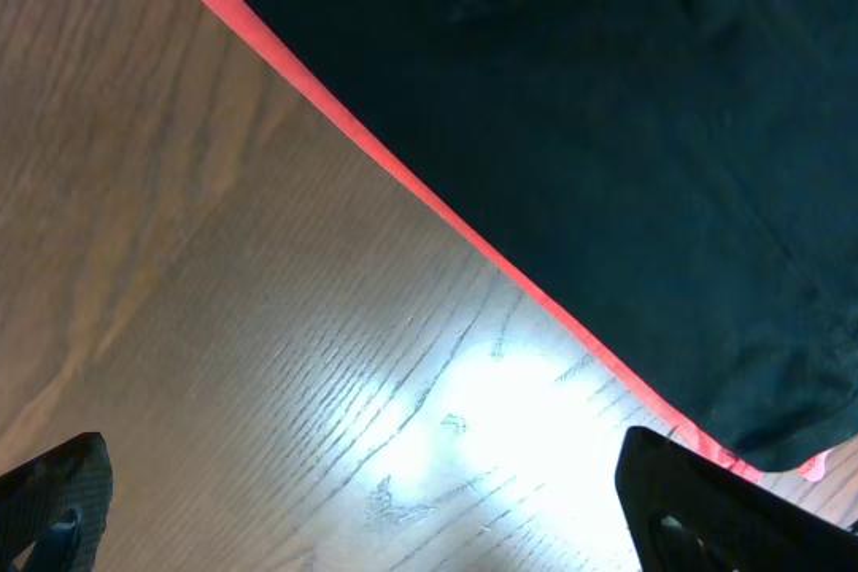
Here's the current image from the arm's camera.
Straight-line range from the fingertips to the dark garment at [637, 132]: 246 millimeters.
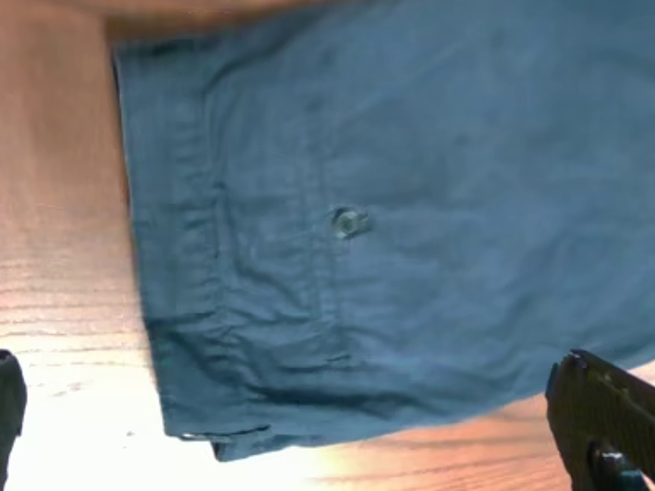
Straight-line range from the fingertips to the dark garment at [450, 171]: 255 millimeters.
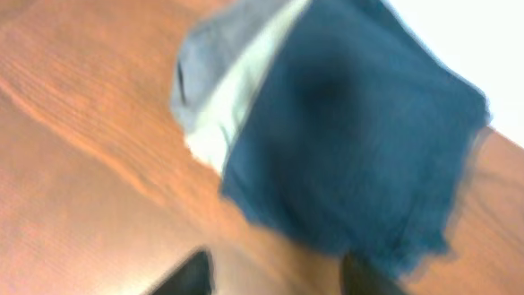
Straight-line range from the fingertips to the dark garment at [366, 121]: 263 millimeters.
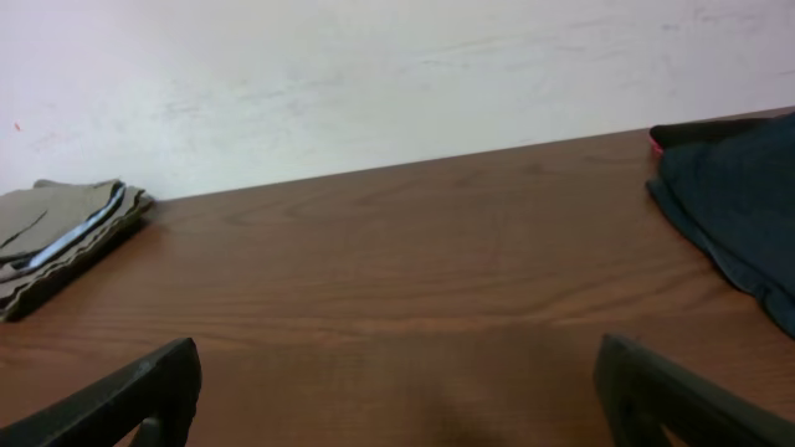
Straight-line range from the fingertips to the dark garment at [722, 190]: 433 millimeters.
